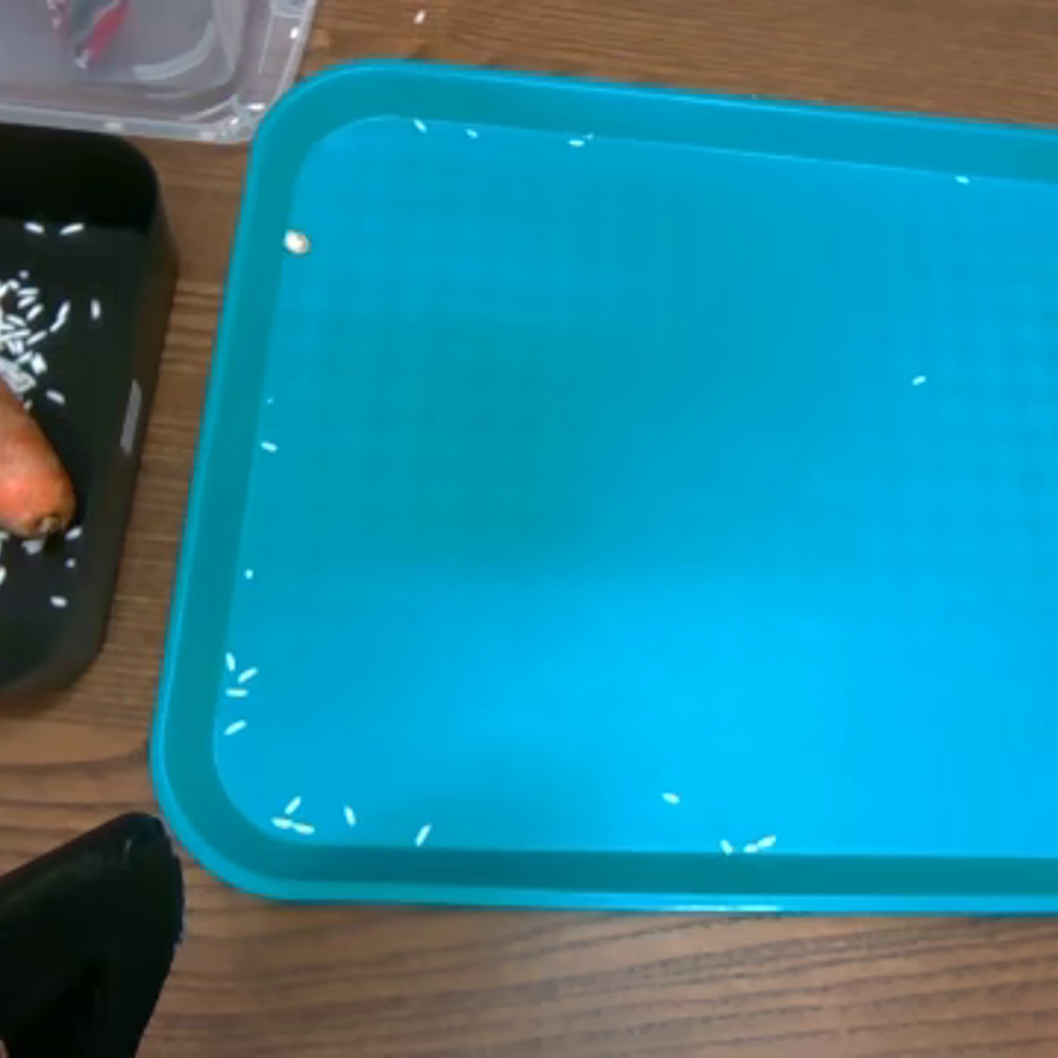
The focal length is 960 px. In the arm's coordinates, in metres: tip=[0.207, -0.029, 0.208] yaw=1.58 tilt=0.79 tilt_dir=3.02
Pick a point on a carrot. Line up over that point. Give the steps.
Carrot: at (10, 474)
Where the gripper would land: (541, 856)
Gap right in the picture ≈ -0.168 m
Gap up in the picture ≈ 0.110 m
Picture right, in the arm's axes = (cos(yaw), sin(yaw)) = (cos(1.58), sin(1.58)) = (-0.009, 1.000)
Picture up, in the arm's axes = (-sin(yaw), cos(yaw)) = (-1.000, -0.009)
Move = gap right × picture right + gap up × picture up = -0.168 × (-0.009, 1.000) + 0.110 × (-1.000, -0.009) = (-0.108, -0.169) m
Target = tip + move = (0.207, -0.029) + (-0.108, -0.169) = (0.099, -0.198) m
Distance to move = √((-0.108)² + (-0.169)²) = 0.201 m
Lined up to begin with (within 0.02 m)? 0.201 ≥ 0.02, so no
